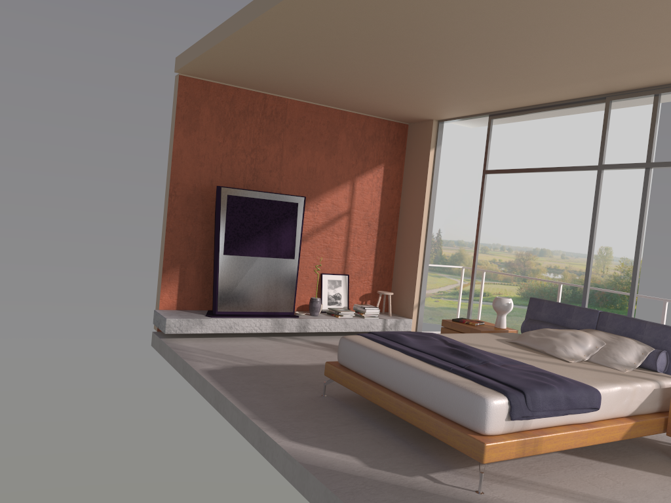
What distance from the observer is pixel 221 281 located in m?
7.04

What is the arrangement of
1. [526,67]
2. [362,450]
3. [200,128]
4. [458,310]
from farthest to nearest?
1. [458,310]
2. [200,128]
3. [526,67]
4. [362,450]

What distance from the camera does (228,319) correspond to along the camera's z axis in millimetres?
7002

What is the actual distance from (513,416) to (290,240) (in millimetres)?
4379

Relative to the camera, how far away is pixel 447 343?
16.3 ft

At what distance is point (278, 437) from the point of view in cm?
408

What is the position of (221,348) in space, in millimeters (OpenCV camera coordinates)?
(-1290, 1104, 6594)

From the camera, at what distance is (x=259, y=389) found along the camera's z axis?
17.0 feet

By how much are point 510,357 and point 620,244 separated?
21.6 meters

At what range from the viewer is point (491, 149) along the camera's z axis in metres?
24.6

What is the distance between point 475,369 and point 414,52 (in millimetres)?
2901

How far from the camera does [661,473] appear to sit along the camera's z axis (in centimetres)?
411

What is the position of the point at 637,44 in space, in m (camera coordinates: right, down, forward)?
(2.36, -1.62, 4.53)

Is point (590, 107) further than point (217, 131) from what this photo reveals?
No

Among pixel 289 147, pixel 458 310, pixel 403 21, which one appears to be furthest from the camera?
pixel 458 310

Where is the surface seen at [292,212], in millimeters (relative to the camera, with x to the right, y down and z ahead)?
(-554, -503, 7498)

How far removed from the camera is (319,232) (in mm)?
8187

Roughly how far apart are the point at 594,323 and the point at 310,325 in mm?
3472

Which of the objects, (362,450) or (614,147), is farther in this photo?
(614,147)

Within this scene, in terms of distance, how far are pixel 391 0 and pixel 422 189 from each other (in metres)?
4.43

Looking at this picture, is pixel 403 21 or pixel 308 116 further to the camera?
pixel 308 116

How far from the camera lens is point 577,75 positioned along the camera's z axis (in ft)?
18.1

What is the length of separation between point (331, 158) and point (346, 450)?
498 centimetres
